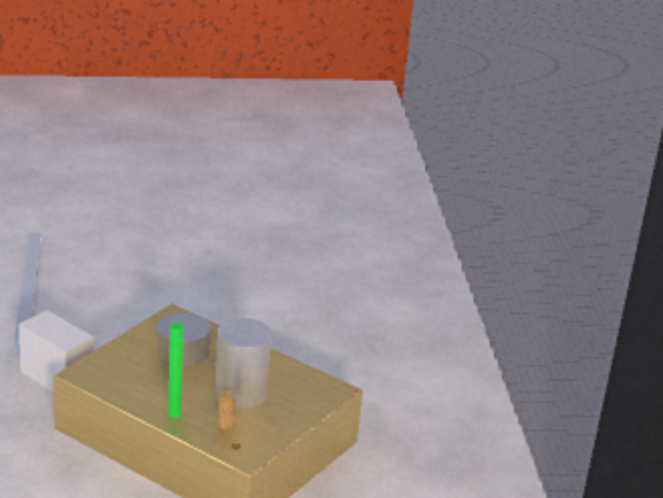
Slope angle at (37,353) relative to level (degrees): 90 deg
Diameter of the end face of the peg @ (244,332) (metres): 0.034 m
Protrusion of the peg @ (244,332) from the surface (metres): 0.046 m
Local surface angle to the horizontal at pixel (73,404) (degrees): 90 deg
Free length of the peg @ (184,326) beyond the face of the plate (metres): 0.019 m
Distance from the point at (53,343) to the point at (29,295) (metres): 0.129 m
